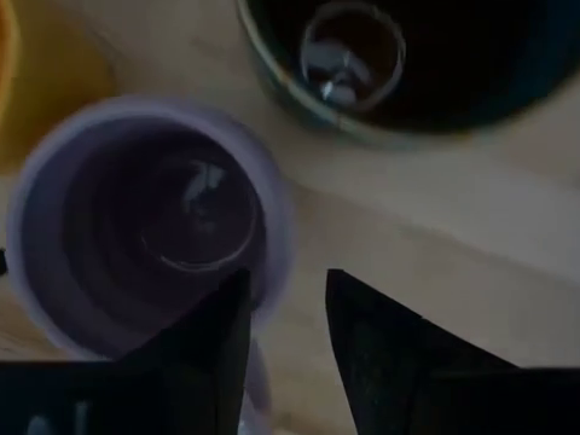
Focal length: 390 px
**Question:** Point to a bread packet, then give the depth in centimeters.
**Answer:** Not in the image.

